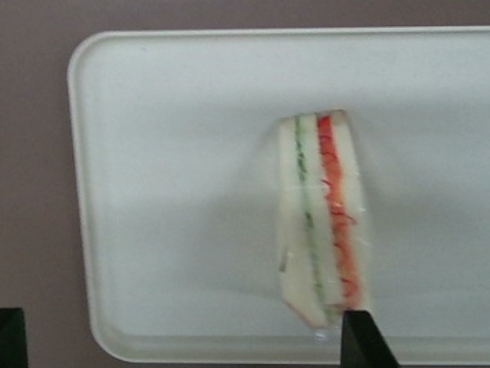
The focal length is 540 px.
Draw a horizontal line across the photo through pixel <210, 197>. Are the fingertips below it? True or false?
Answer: True
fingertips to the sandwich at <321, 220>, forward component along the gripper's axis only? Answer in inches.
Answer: 7.0
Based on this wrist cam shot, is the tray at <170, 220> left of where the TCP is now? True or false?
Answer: True
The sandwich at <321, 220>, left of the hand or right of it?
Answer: right
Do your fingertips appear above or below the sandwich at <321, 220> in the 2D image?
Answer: Below
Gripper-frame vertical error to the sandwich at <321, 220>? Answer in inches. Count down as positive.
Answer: 1.0
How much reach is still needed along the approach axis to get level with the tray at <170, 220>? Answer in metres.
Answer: 0.249
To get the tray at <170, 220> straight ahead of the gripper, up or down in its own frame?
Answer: down
